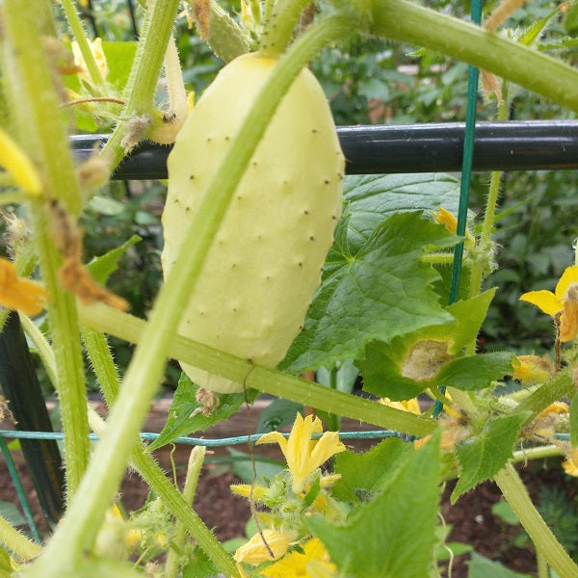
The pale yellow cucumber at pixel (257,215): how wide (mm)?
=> I'd say 49 millimeters.
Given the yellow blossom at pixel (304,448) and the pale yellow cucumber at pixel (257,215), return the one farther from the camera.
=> The yellow blossom is further.
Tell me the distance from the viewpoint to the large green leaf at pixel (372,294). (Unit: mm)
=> That's 329 millimeters.
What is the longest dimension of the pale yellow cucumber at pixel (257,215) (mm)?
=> Approximately 95 millimeters.
